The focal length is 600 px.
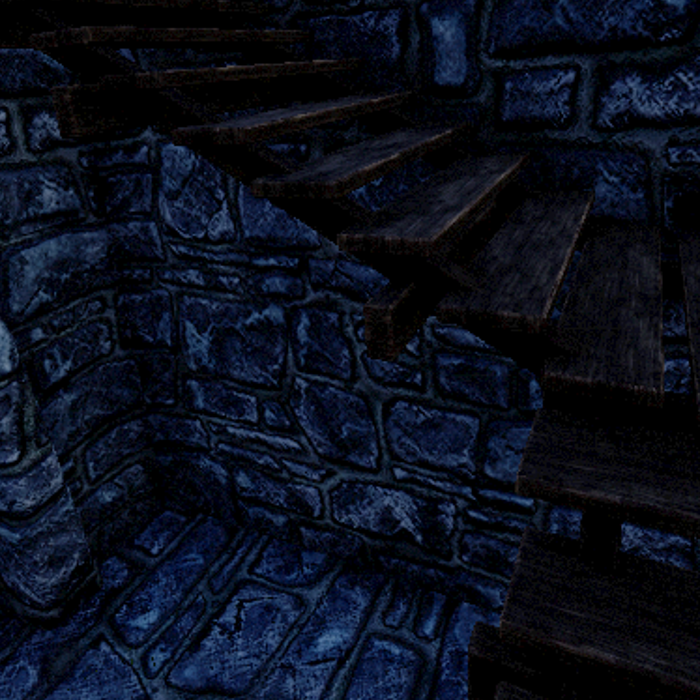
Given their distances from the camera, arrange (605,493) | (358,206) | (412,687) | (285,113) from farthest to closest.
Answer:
(412,687) > (285,113) > (358,206) > (605,493)

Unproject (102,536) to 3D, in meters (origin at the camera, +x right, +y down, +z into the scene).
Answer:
(-2.32, 1.68, 5.81)

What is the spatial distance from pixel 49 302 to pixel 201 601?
2.82 m

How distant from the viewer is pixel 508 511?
15.4 feet

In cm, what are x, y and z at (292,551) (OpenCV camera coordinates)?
(-54, 180, 585)

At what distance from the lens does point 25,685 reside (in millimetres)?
4823

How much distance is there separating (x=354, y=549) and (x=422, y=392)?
183cm

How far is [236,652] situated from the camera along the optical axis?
4976mm

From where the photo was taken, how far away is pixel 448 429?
459 cm

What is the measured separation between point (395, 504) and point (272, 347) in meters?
1.63

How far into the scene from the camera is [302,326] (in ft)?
15.6

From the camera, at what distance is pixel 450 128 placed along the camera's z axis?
10.2ft

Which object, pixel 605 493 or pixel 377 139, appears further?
pixel 377 139

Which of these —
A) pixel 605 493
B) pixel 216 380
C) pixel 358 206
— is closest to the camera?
pixel 605 493

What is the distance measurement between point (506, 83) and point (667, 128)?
0.89m

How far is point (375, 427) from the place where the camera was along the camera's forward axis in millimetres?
4884

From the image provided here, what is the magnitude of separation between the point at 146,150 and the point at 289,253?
1499 mm

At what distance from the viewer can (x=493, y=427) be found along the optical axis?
441 cm

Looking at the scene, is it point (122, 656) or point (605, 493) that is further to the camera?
point (122, 656)

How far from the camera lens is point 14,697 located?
4.75 m

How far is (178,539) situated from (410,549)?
90.4 inches

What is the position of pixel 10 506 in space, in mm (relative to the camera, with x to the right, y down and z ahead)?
(-2577, 1142, 4667)

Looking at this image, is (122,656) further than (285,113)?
Yes
